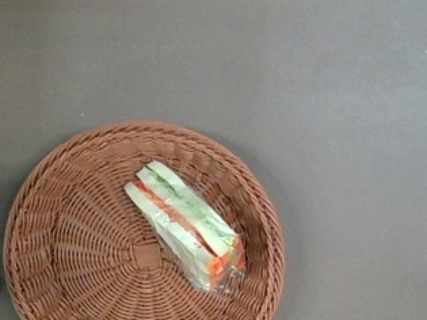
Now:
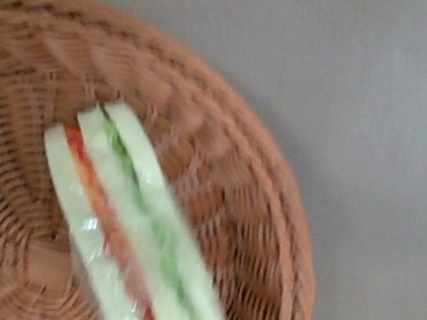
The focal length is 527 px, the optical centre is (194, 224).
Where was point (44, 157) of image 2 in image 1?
[127, 199]
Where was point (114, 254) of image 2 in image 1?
[175, 223]
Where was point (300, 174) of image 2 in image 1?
[252, 161]
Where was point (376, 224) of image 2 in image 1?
[301, 171]
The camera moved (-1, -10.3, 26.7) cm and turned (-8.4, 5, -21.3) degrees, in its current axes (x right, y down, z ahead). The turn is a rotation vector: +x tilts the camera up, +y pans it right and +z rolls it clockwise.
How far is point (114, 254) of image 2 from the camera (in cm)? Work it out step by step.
Same point in image 1: (175, 223)
Lens distortion: small
Corrected for the turn = (175, 223) rotated by (8.4, -5, 21.3) degrees = (145, 131)
Shift in y = 131 - 254 = -123 px
Pixels from centre = 131 - 224 = -93 px
Depth = (focal length · move down - pixels from centre · move ahead) / shift = (527 · (-10.3) - (-93) · 26.7) / (-123) = (-5428.1 - (-2483.1)) / (-123) = -2945 / (-123) = 23.9 cm
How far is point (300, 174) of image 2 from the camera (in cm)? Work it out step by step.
Same point in image 1: (252, 161)
Lens distortion: small
Corrected for the turn = (252, 161) rotated by (8.4, -5, 21.3) degrees = (241, 101)
Shift in y = 101 - 174 = -73 px
Pixels from centre = 101 - 224 = -123 px
Depth = (focal length · move down - pixels from centre · move ahead) / shift = (527 · (-10.3) - (-123) · 26.7) / (-73) = (-5428.1 - (-3284.1)) / (-73) = -2144 / (-73) = 29.4 cm
